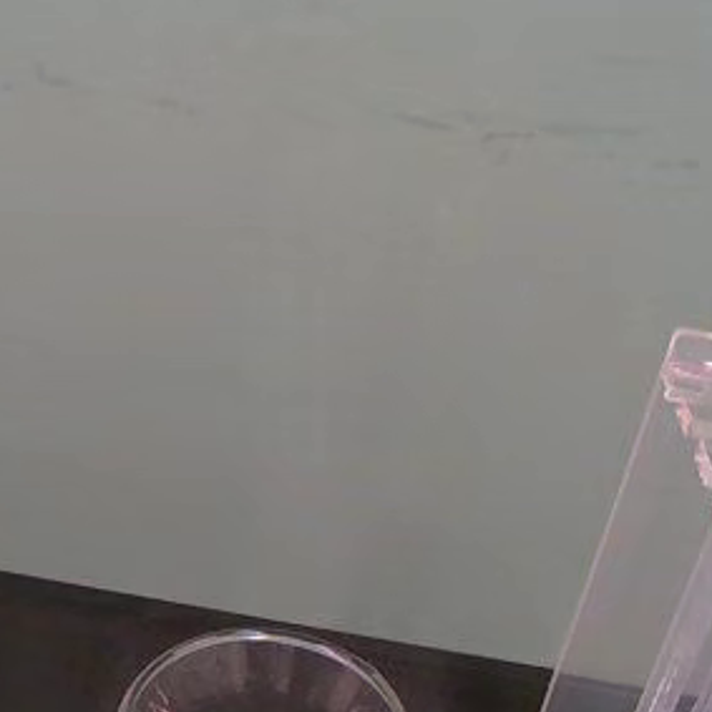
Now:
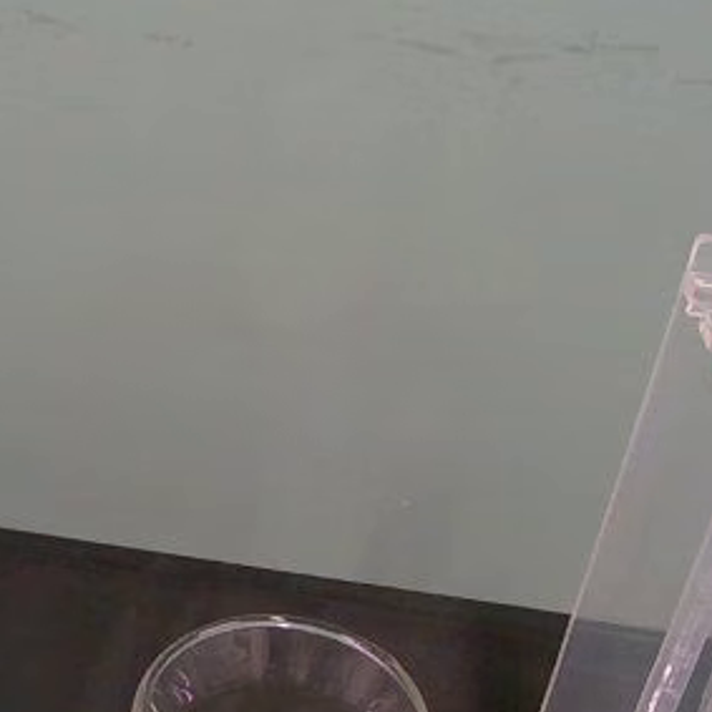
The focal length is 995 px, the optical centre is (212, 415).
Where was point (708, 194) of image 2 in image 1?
[683, 269]
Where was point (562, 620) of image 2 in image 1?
[545, 674]
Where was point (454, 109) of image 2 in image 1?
[445, 181]
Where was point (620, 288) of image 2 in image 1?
[599, 353]
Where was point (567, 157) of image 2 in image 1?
[551, 229]
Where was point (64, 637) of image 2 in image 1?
[69, 680]
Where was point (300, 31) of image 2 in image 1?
[302, 102]
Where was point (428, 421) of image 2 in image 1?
[413, 475]
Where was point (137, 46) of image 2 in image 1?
[145, 110]
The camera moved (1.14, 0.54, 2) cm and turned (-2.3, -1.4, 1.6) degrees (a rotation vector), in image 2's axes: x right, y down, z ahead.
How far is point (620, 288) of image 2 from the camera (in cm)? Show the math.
In image 1: (599, 353)
Lens distortion: small
With the camera's turn undone = (599, 353) rotated by (2.3, 1.4, -1.6) degrees = (626, 301)
Shift in y = 301 − 288 = 13 px
Pixels from centre = 301 − 415 = -114 px
Depth = (focal length × move down − pixels from centre × move ahead) / shift = (995 × 0.54 − (-114) × 2) / 13 = (537.3 − (-228)) / 13 = 765.3 / 13 = 58.9 cm
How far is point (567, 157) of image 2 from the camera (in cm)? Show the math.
In image 1: (551, 229)
Lens distortion: small
With the camera's turn undone = (551, 229) rotated by (2.3, 1.4, -1.6) degrees = (575, 176)
Shift in y = 176 − 157 = 19 px
Pixels from centre = 176 − 415 = -239 px
Depth = (focal length × move down − pixels from centre × move ahead) / shift = (995 × 0.54 − (-239) × 2) / 19 = (537.3 − (-478)) / 19 = 1015.3 / 19 = 53.4 cm
